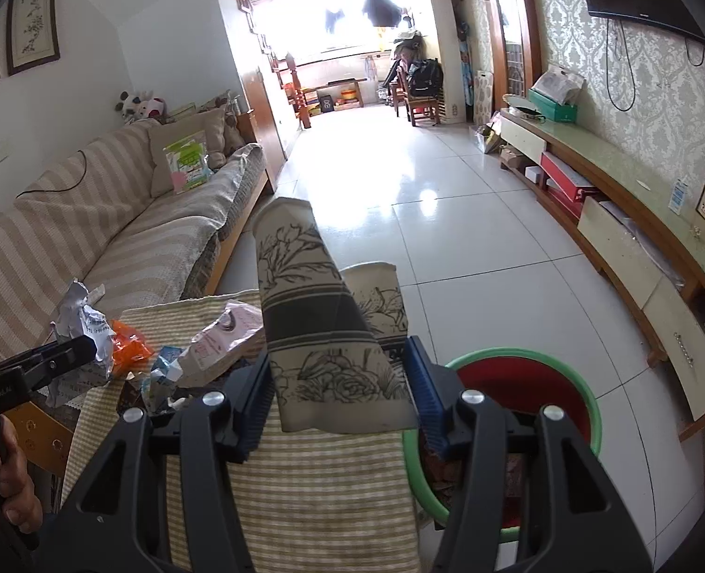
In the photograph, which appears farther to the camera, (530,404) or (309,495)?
(530,404)

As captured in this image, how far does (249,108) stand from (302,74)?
267.9cm

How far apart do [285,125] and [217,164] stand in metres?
1.473

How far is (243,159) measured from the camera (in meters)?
1.323

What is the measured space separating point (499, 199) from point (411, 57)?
210.2 cm

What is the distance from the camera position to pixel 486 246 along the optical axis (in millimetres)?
1095

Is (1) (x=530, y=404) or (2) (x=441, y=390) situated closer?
(2) (x=441, y=390)

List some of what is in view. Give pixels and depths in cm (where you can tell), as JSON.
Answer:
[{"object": "pink-white bag", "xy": [224, 346], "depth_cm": 29.0}, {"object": "low TV cabinet", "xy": [626, 220]}]

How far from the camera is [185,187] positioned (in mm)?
1147

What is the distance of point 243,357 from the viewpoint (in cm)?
33.0

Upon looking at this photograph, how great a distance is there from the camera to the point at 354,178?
1761mm

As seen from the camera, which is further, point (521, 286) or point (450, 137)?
point (450, 137)

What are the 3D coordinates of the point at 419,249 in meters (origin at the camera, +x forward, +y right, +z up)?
(1.159, 0.278, 0.151)

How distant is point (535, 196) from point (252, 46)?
227.3cm

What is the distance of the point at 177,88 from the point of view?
130.8 cm

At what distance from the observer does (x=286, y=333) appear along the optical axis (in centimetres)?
8.8

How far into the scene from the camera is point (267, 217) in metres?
0.097

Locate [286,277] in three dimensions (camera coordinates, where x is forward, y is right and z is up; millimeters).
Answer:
(90, -21, 3)
